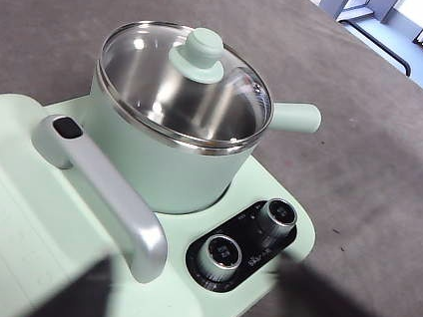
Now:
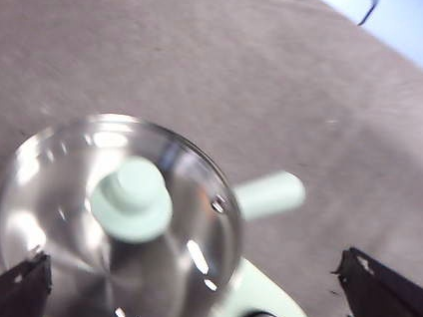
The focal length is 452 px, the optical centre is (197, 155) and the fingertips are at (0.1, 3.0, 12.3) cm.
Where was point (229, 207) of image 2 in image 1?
[264, 100]
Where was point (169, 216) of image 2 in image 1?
[221, 78]
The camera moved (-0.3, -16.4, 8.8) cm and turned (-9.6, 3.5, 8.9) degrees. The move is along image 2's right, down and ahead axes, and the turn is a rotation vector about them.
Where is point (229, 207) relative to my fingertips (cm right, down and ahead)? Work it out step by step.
In image 1: (264, 100)
Lens distortion: small
Without the rotation = (264, 100) rotated by (9.6, -3.5, -8.9) degrees = (222, 14)
Shift in y = 14 − 207 = -193 px
Pixels from centre = 14 − 155 = -141 px
Depth = (focal length × move down − pixels from centre × move ahead) / shift = (452 × (-16.4) − (-141) × 8.8) / (-193) = (-7412.8 − (-1240.8)) / (-193) = -6172 / (-193) = 32.0 cm
Right of the camera = (x − centre x) × depth / focal length = (229 − 197) × 32.0 / 452 = 2.3 cm
Down from the camera = (y − centre y) × depth / focal length = (207 − 155) × 32.0 / 452 = 3.7 cm
Offset = (right, down, depth) − fingertips = (2.3, 3.7, 32.0) − (0.1, 3.0, 12.3) = (2.2, 0.7, 19.7) cm
Is that point where the fingertips would close? no
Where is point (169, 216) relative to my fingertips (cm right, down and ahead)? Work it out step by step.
In image 1: (221, 78)
Lens distortion: small
Without the rotation = (221, 78) rotated by (9.6, -3.5, -8.9) degrees = (175, -3)
Shift in y = -3 − 216 = -219 px
Pixels from centre = -3 − 155 = -158 px
Depth = (focal length × move down − pixels from centre × move ahead) / shift = (452 × (-16.4) − (-158) × 8.8) / (-219) = (-7412.8 − (-1390.4)) / (-219) = -6022.4 / (-219) = 27.5 cm
Right of the camera = (x − centre x) × depth / focal length = (169 − 197) × 27.5 / 452 = -1.7 cm
Down from the camera = (y − centre y) × depth / focal length = (216 − 155) × 27.5 / 452 = 3.7 cm
Offset = (right, down, depth) − fingertips = (-1.7, 3.7, 27.5) − (0.1, 3.0, 12.3) = (-1.8, 0.7, 15.2) cm
Is that point where the fingertips would close? no
